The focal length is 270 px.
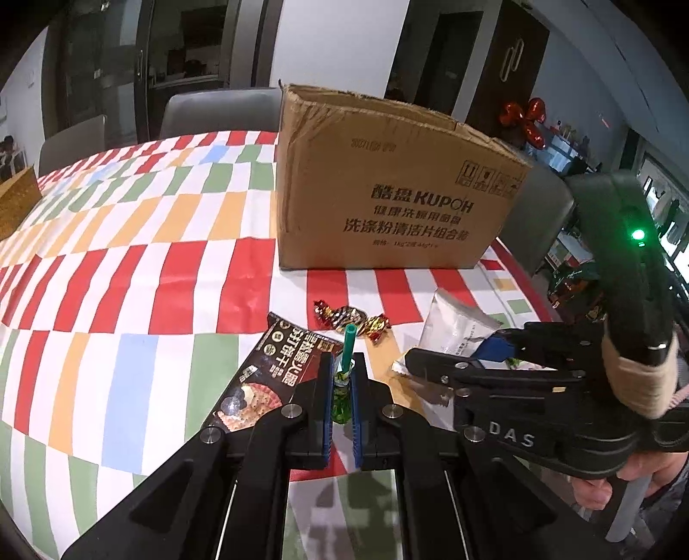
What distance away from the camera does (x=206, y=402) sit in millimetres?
152

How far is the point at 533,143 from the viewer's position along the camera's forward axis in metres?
1.69

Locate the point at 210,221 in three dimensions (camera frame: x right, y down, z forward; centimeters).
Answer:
(-15.3, -8.4, 27.6)

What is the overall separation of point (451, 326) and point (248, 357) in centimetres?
13.3

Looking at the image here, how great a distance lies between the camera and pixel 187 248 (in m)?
0.24

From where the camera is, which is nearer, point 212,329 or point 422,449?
point 422,449

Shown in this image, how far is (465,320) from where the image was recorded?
150mm

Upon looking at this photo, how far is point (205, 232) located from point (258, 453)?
26.5 centimetres

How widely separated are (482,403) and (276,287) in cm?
18.7

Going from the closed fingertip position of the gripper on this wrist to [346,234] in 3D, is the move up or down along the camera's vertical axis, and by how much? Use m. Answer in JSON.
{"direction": "up", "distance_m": 0.085}

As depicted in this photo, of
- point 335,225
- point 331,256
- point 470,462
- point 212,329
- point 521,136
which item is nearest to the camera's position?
point 470,462

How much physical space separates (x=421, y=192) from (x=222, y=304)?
0.621 feet

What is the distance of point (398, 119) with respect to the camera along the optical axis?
0.15 m

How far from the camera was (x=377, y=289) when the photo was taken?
251 millimetres

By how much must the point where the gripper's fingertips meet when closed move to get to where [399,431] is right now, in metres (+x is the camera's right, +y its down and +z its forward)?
(0.018, 0.006, -0.061)

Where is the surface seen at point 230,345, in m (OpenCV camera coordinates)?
(-0.083, 0.039, 0.184)

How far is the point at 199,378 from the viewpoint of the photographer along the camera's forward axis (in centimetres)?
16.1

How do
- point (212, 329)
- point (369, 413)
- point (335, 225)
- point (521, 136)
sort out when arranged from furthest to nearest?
point (521, 136), point (335, 225), point (212, 329), point (369, 413)

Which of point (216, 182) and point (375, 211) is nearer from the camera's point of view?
point (375, 211)

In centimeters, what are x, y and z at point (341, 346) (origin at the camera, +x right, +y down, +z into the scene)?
(0.0, 3.9, 19.3)

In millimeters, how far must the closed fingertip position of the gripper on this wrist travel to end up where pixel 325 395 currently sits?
43

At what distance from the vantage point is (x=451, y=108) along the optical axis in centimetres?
210.5

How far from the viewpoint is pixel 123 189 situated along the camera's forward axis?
0.30 metres

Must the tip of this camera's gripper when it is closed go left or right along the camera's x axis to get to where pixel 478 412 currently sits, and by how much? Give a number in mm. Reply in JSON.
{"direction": "right", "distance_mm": 51}

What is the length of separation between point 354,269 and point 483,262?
191 millimetres

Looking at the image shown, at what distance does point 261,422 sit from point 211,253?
216 millimetres

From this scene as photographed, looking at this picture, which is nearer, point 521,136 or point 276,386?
point 276,386
